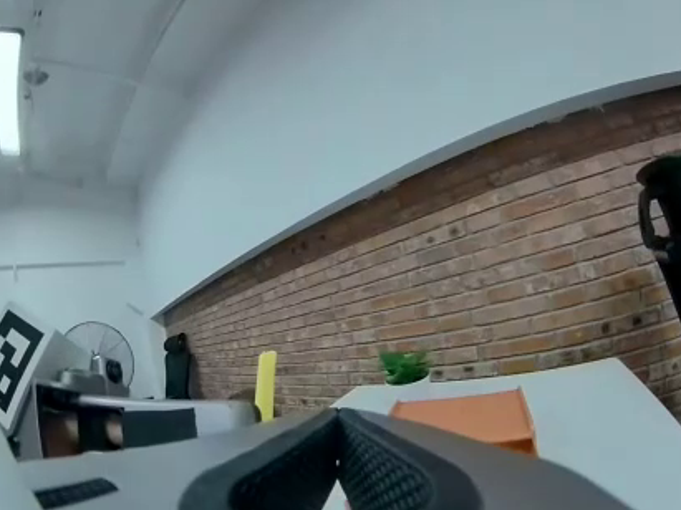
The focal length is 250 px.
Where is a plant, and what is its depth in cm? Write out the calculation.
Location: (403, 368)
Endpoints: (383, 368), (429, 368)
Size in pixels = 429 - 383 = 46 px
True size ~ 10.9 cm
Depth = focal length * true size / size in pixels = 250 * 10.9 / 46 = 59.2 cm
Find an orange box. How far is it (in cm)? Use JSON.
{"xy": [494, 419], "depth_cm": 32.7}
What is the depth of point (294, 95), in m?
1.01
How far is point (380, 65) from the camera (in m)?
0.75
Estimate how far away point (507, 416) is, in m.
0.32
